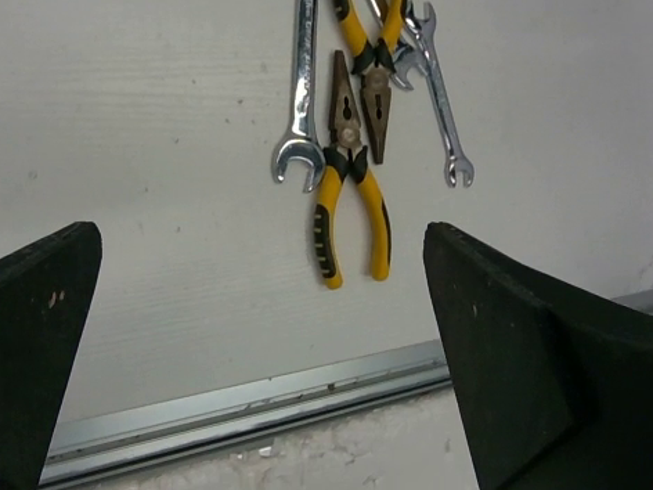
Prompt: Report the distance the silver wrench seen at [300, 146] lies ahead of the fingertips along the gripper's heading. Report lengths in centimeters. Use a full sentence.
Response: Only counting the approach direction, the silver wrench seen at [300, 146] is forward of the fingertip plane by 16.7 cm.

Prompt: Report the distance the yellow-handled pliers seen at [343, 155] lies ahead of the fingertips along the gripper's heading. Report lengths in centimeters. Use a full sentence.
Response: Only counting the approach direction, the yellow-handled pliers seen at [343, 155] is forward of the fingertip plane by 16.6 cm.

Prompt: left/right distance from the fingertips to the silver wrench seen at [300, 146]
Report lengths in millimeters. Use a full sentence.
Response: To line the gripper up with the silver wrench seen at [300, 146], it needs to move 19 mm to the right.

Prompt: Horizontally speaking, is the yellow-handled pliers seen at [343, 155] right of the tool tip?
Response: yes

